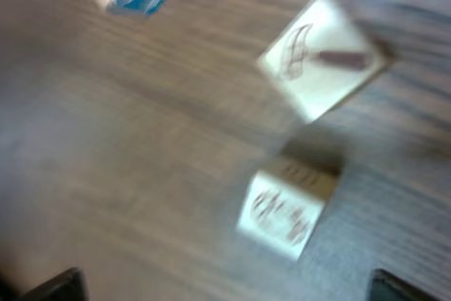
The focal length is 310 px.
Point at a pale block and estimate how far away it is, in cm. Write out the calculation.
Position in the image: (322, 58)
Edge pixels: (290, 25), (349, 94)
Span in pixels = √((349 − 290)² + (94 − 25)²) = 91 px
Real span ≈ 3.0 cm
Distance from the camera = focal length × real span / span in pixels = 310 × 3.0 / 91 = 10.2 cm
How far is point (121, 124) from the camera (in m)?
0.199
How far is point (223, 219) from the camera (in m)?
0.181
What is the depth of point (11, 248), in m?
0.344
